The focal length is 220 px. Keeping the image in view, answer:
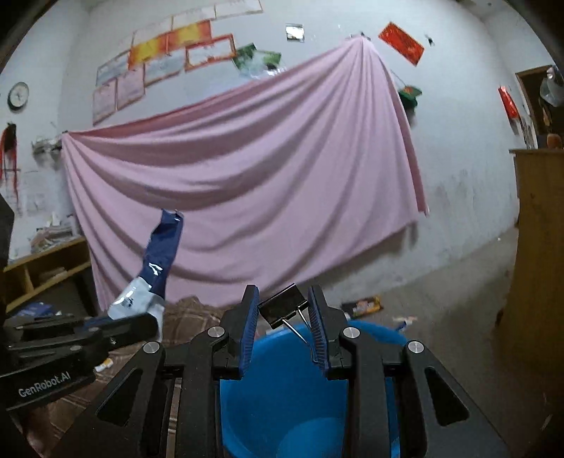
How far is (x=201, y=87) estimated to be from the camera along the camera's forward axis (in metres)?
0.847

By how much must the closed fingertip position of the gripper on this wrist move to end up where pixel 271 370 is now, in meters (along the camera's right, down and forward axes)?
(-0.013, 0.178, 0.165)

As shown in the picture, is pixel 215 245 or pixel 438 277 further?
pixel 438 277

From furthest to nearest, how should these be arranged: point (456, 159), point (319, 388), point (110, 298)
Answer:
1. point (456, 159)
2. point (110, 298)
3. point (319, 388)

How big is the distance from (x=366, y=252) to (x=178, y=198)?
94.6 centimetres

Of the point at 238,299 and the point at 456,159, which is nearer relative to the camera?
the point at 238,299

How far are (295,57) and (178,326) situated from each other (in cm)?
123.1

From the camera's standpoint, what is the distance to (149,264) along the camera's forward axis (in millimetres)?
150

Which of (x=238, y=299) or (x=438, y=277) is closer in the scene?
(x=238, y=299)

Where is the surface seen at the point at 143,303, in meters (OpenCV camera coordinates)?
(-0.096, 0.048, 0.125)

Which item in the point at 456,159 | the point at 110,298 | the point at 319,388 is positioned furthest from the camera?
the point at 456,159

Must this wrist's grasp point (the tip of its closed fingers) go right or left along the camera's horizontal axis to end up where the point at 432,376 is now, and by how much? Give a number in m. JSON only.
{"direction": "right", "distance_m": 0.055}

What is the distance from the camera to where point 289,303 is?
12.0cm

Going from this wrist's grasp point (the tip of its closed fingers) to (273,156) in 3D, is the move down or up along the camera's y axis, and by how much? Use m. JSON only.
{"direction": "up", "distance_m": 0.375}

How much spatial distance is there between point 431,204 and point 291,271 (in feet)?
3.026

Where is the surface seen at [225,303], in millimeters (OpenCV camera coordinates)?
(-243, 305, 918)

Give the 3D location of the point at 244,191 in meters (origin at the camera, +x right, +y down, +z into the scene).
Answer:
(-0.149, -0.187, 0.919)

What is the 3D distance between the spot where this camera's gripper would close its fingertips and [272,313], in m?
0.015

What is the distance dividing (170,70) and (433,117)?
1.571m

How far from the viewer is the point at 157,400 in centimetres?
4.6

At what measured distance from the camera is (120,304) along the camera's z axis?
11.5 cm

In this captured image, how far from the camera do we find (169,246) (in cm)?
17.7

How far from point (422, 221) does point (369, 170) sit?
1.590 feet

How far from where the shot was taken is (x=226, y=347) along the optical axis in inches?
2.98

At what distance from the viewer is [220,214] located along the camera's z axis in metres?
0.920

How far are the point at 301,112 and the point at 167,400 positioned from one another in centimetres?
103.4

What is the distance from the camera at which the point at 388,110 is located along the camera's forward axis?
862 millimetres
